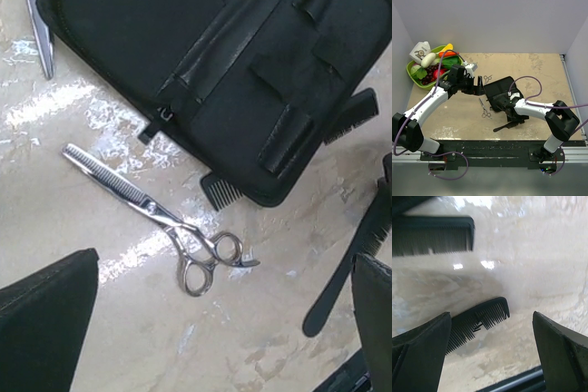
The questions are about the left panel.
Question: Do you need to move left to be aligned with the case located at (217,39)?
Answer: yes

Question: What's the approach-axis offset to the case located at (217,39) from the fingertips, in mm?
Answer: 203 millimetres along the approach axis.

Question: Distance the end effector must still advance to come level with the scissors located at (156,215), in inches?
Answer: Looks like 4.3 inches.

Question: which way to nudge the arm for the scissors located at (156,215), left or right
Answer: Confirmed: left.

